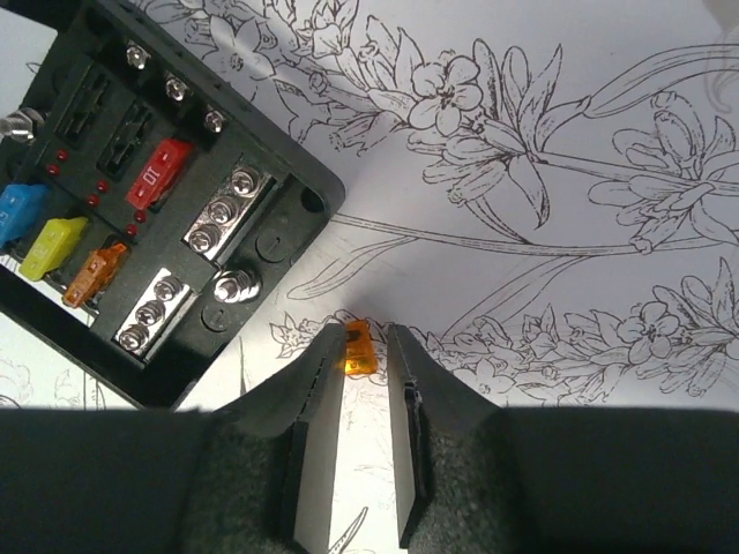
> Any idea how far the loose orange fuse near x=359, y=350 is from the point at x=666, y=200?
about 0.106 m
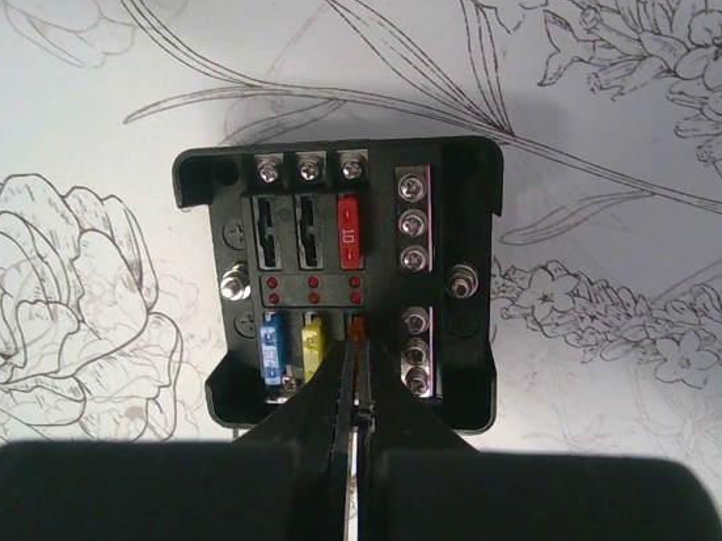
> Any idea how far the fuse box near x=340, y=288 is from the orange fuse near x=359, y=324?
about 0.012 m
